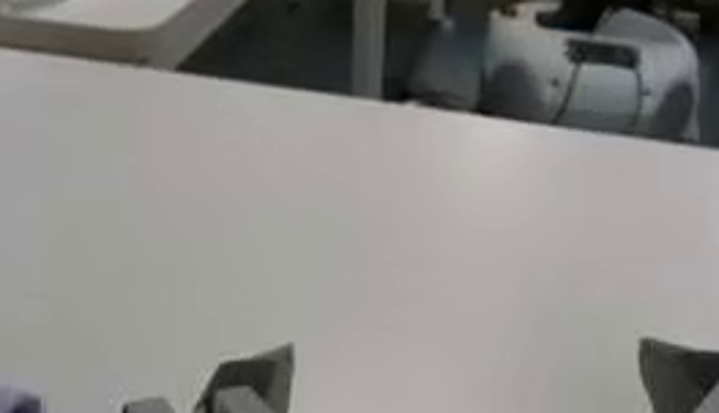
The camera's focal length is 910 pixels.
How do point (403,367) and point (638,34) compare, which is closer to the camera?
1) point (403,367)
2) point (638,34)
1) point (403,367)
How do point (537,222) and point (184,397) compare, which is closer to the camera?
1) point (184,397)
2) point (537,222)
1) point (184,397)
How do point (154,381) and point (293,231) compare, which is closer to the camera?
1) point (154,381)
2) point (293,231)
1) point (154,381)
How far does point (293,231) sit from point (184,397)?
1) 6.2 cm
2) 12.7 cm
2) 12.7 cm
Give me the range from the camera to point (714,291).
1) 42.7 cm
2) 60.7 cm
1) 42.7 cm
